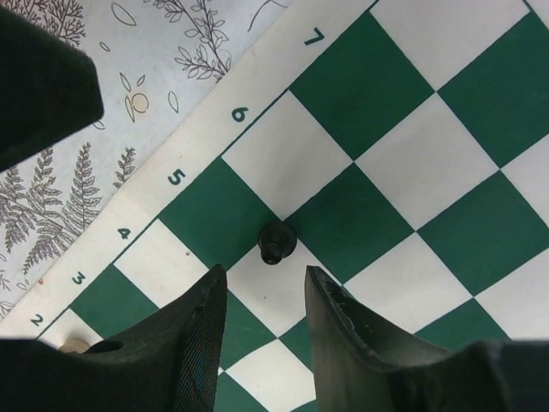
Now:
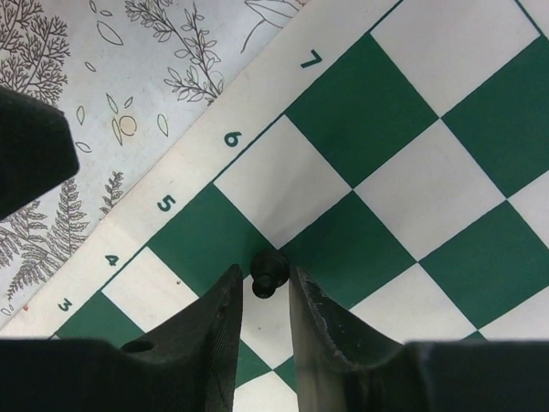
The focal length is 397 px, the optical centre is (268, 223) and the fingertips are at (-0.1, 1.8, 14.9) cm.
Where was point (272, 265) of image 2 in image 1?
[278, 235]
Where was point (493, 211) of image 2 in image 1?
[487, 181]
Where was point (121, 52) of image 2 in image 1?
[134, 32]
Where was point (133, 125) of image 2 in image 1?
[145, 102]
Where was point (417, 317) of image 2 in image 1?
[414, 284]
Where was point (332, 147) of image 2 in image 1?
[334, 121]
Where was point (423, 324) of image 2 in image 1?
[420, 291]
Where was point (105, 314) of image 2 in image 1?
[117, 287]
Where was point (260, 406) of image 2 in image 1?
[266, 374]
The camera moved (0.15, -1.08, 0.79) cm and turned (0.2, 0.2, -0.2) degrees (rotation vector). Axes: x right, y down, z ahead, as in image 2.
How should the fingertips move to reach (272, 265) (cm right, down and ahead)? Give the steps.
Match in image 1: (278, 235)
Lens distortion: small
With the camera's turn undone = (278, 235) rotated by (-0.2, -0.2, 0.2) degrees = (277, 236)
Parallax in y = 236 - 265 = -29 px
Pixels from centre = 236 - 223 = 13 px
Depth = (focal length * move down - pixels from centre * move ahead) / parallax = (397 * (-1.08) - 13 * 0.79) / (-29) = (-428.76 - 10.27) / (-29) = -439.03 / (-29) = 15.1 cm
Right of the camera = (x - centre x) * depth / focal length = (272 - 268) * 15.1 / 397 = 0.2 cm
Down from the camera = (y - centre y) * depth / focal length = (265 - 223) * 15.1 / 397 = 1.6 cm
From the fingertips = (right, down, depth) - fingertips = (0.2, 1.6, 15.1) - (-0.1, 1.8, 14.9) = (0.3, -0.2, 0.2) cm
If I closed now, would that point be between the fingertips? yes
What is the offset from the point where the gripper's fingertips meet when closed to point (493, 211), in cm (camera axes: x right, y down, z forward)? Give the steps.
Match in image 1: (487, 181)
Lens distortion: small
With the camera's turn undone = (487, 181) rotated by (-0.2, -0.2, 0.2) degrees = (485, 183)
Parallax in y = 183 - 211 = -28 px
Pixels from centre = 183 - 223 = -40 px
Depth = (focal length * move down - pixels from centre * move ahead) / parallax = (397 * (-1.08) - (-40) * 0.79) / (-28) = (-428.76 - (-31.6)) / (-28) = -397.16 / (-28) = 14.2 cm
Right of the camera = (x - centre x) * depth / focal length = (493 - 268) * 14.2 / 397 = 8.0 cm
Down from the camera = (y - centre y) * depth / focal length = (211 - 223) * 14.2 / 397 = -0.4 cm
From the fingertips = (right, down, depth) - fingertips = (8.0, -0.4, 14.2) - (-0.1, 1.8, 14.9) = (8.1, -2.2, -0.7) cm
If I closed now, would that point be between the fingertips? no
